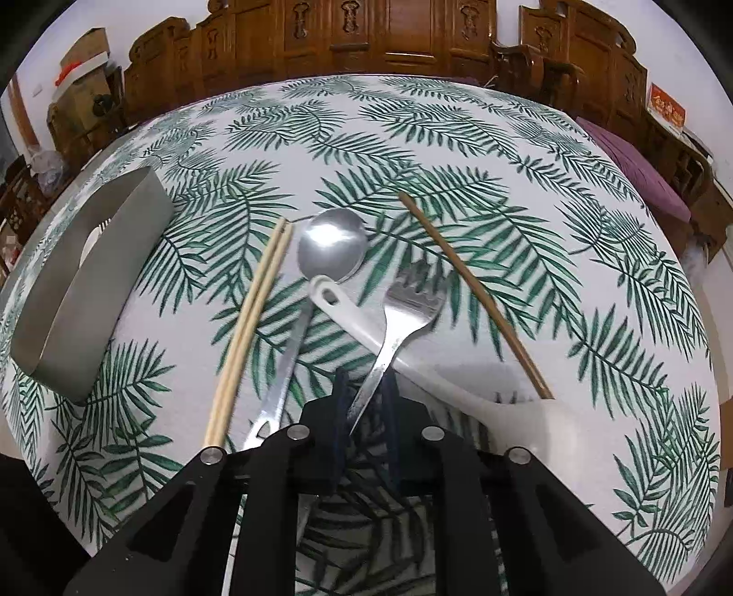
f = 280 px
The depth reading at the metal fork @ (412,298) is 5.7 inches.
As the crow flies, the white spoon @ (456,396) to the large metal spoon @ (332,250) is 3.9 inches.
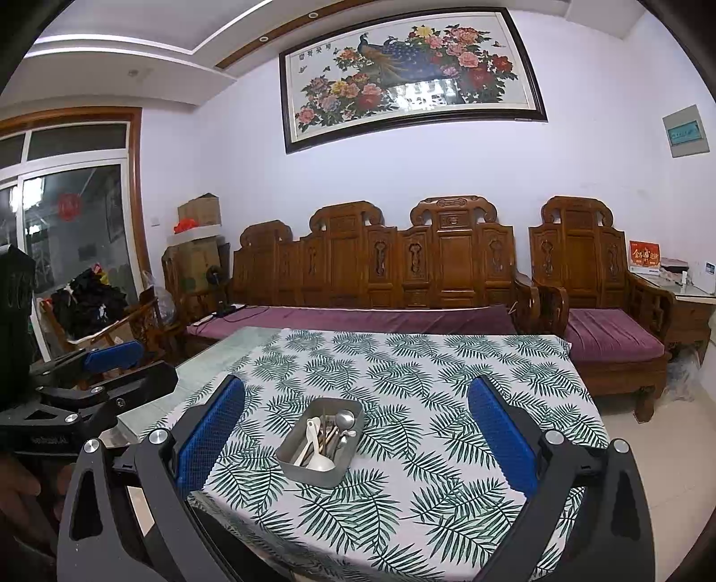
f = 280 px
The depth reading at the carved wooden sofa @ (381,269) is 67.4 inches.
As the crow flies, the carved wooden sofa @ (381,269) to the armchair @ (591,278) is 52.8 inches.
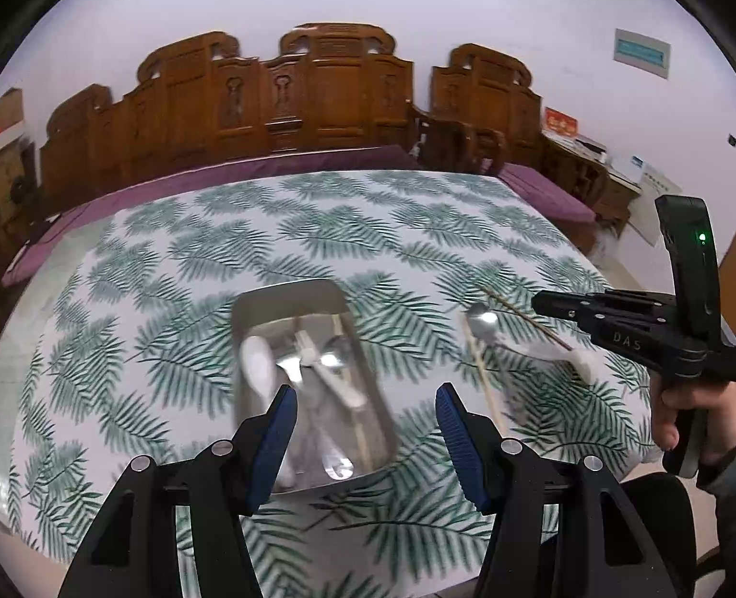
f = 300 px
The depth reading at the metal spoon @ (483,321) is 13.4 inches.
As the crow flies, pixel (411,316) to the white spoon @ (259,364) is 7.5 inches.
